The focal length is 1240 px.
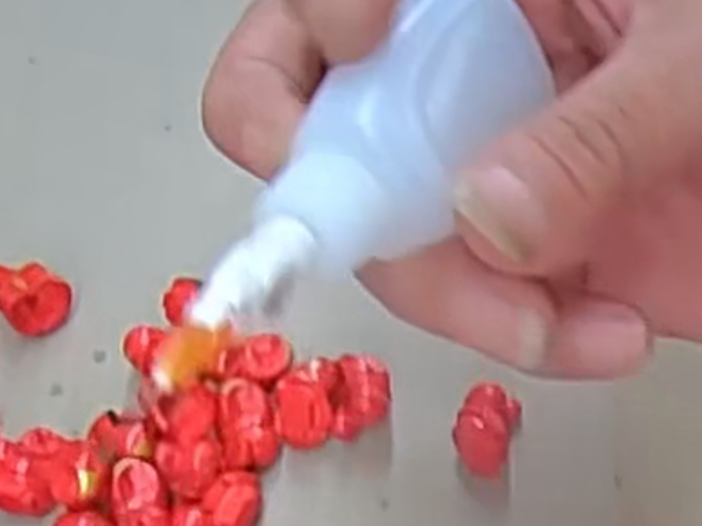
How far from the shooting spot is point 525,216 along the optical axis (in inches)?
6.93

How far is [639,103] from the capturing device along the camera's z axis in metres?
0.18

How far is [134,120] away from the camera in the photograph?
36.9cm

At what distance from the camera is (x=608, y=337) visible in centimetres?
19.1

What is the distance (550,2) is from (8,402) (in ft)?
0.58

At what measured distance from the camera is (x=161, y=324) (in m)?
0.31

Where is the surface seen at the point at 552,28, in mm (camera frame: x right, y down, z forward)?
(35, -41, 212)

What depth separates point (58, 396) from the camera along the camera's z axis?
12.36 inches

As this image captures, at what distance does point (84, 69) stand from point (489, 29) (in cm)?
21.6

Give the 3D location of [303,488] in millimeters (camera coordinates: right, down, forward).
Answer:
(-11, 52, 289)

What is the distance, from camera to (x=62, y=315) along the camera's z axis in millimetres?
322

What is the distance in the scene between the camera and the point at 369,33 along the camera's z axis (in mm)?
178

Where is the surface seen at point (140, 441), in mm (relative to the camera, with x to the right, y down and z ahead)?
(-47, 40, 287)

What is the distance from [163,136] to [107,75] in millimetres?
32

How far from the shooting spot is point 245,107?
0.20 meters
